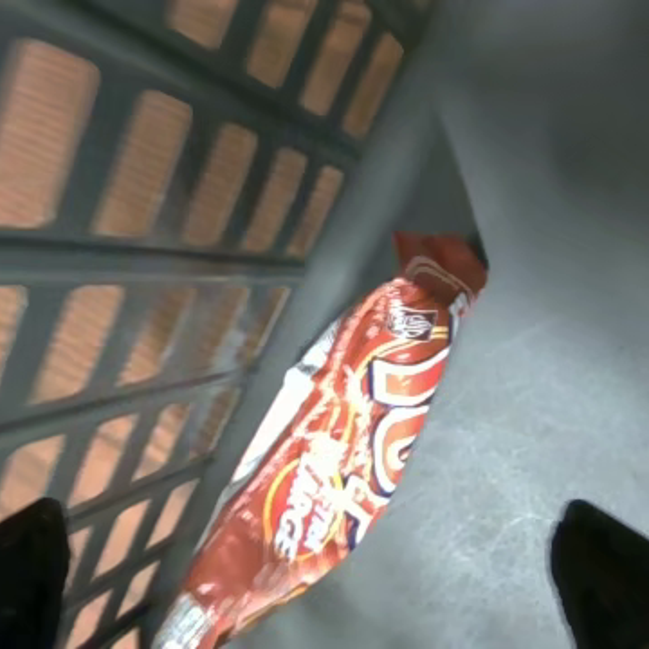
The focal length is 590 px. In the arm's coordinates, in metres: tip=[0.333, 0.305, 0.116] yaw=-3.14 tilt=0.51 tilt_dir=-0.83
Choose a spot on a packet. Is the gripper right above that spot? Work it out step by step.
Packet: pixel (323, 462)
Where the gripper would land: (392, 432)
Gap right in the image ≈ -0.023 m
Gap up in the image ≈ -0.014 m
Image right, in the arm's axes = (cos(yaw), sin(yaw)) = (cos(-3.14), sin(-3.14)) = (-1.000, -0.002)
Image up, in the arm's axes = (-sin(yaw), cos(yaw)) = (0.002, -1.000)
Move = gap right * image right + gap up * image up = -0.023 * (-1.000, -0.002) + (-0.014) * (0.002, -1.000) = (0.023, 0.014) m
Goal = tip + move = (0.333, 0.305) + (0.023, 0.014) = (0.356, 0.319) m
Distance to move = sqrt(0.023^2 + 0.014^2) = 0.027 m
Lined up (within 0.02 m)? 0.027 >= 0.02, so no
